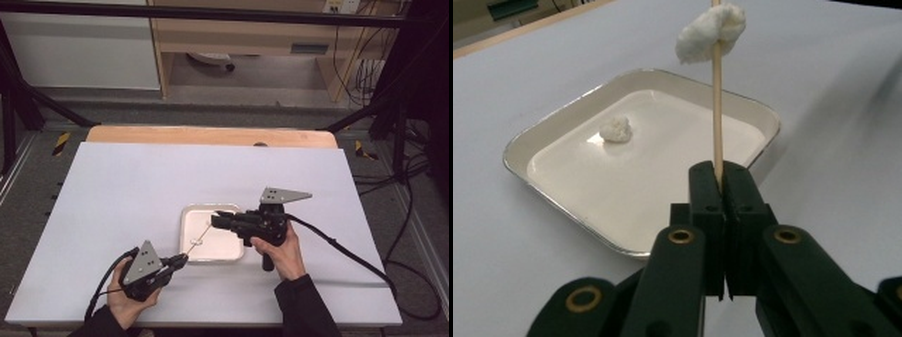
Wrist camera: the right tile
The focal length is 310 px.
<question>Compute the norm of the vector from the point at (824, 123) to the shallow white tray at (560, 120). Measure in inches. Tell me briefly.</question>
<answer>Best guess: 8.0 inches.</answer>
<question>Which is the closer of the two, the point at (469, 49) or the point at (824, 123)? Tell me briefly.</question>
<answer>Closer: the point at (824, 123)</answer>
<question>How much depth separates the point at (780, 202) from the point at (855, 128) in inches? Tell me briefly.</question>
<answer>Just about 1.7 inches.</answer>
